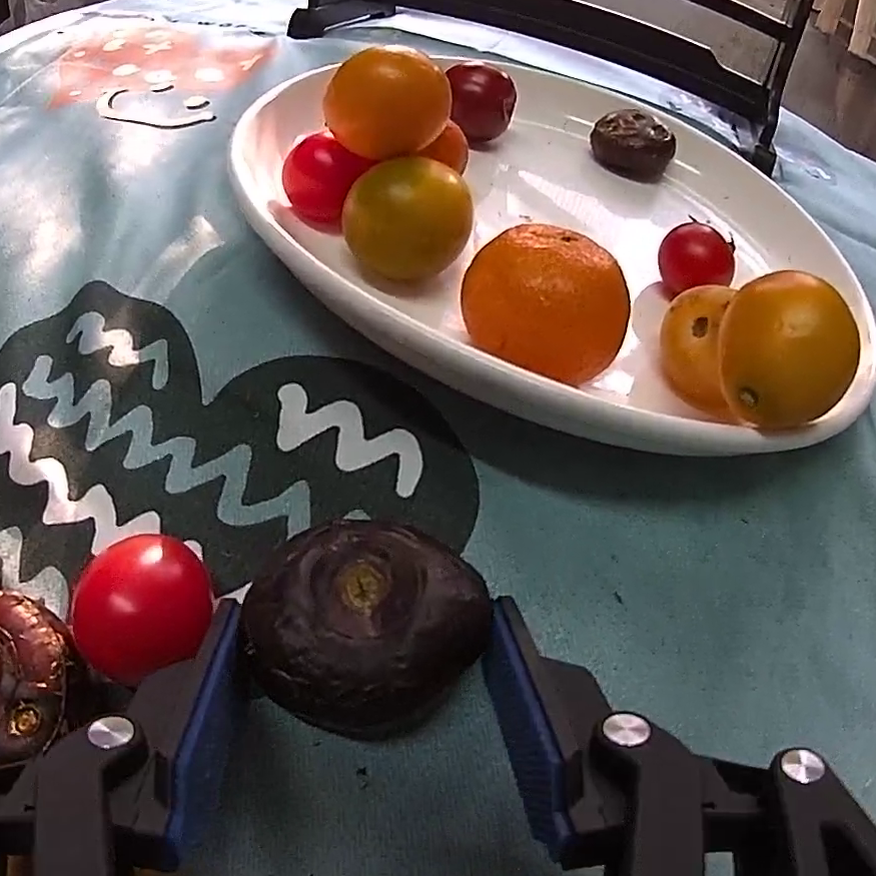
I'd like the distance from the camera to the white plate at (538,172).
Around 25.2 centimeters.

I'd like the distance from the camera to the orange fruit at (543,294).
Around 14.2 centimeters.

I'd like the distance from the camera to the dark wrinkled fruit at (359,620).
Around 10.7 centimeters.

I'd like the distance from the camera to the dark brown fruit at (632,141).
Around 25.1 centimeters.

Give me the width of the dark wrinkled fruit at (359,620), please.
That'd be about 4.2 centimeters.

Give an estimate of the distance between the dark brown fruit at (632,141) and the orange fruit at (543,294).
approx 17.9 centimeters

